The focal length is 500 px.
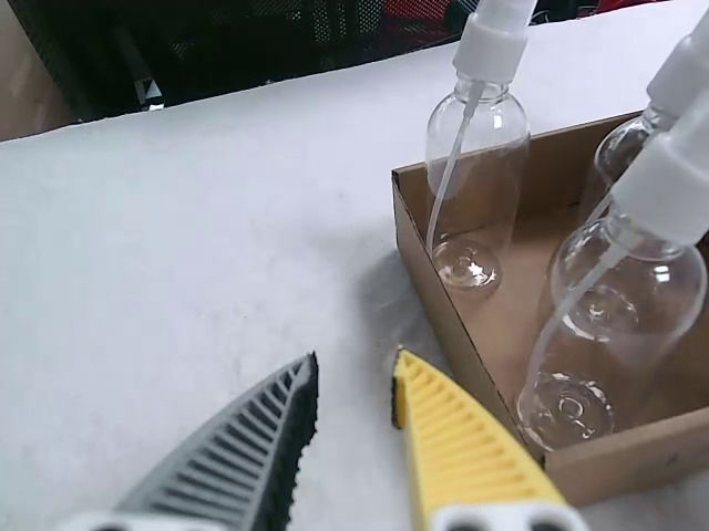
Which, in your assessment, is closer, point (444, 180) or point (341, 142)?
point (444, 180)

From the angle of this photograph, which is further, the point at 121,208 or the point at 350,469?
the point at 121,208

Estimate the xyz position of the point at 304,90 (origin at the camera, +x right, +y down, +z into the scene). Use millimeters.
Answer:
(-34, -137, 401)

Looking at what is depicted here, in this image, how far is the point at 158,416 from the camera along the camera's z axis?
0.237 meters

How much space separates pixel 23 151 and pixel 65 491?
0.264 meters

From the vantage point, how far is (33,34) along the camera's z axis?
0.564 metres

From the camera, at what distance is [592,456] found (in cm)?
15.4

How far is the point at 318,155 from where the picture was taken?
350 mm

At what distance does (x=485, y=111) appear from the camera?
0.644ft

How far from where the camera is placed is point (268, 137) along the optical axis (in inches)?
14.34

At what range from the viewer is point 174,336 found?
10.18 inches

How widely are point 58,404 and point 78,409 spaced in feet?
0.037

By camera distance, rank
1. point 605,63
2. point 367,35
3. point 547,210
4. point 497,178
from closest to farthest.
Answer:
1. point 497,178
2. point 547,210
3. point 605,63
4. point 367,35

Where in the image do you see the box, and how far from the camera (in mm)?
(443, 300), 215 mm

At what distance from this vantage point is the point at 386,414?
0.232 m

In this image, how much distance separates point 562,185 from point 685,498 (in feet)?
0.536

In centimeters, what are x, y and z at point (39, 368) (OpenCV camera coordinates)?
(-15.5, 5.4, 25.5)

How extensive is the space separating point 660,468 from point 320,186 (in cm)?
23.2
